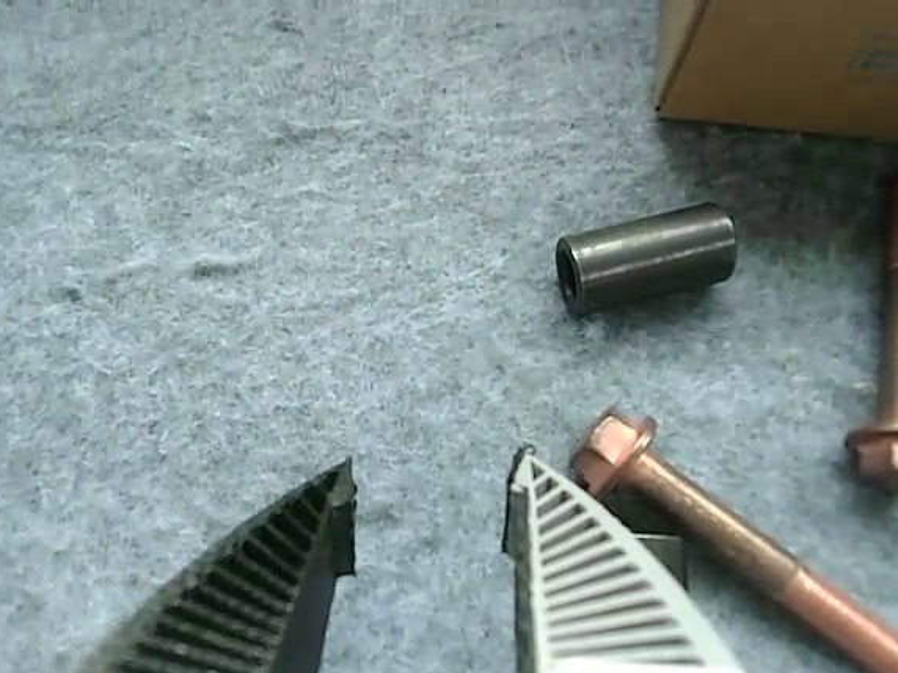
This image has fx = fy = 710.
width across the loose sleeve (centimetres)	1.7
